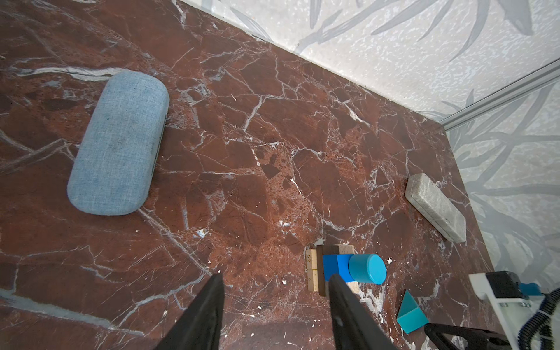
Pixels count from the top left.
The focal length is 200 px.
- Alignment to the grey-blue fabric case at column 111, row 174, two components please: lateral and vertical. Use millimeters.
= 157 left, then 4 up
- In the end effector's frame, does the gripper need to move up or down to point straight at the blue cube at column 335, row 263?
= down
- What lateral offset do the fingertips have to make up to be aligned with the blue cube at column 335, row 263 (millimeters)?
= 72 right
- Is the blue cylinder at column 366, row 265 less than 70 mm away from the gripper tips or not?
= No
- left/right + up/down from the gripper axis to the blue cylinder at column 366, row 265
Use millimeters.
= 100 right, then 97 down
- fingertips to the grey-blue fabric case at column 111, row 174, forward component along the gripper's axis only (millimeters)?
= 108
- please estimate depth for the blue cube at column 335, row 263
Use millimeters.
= 244
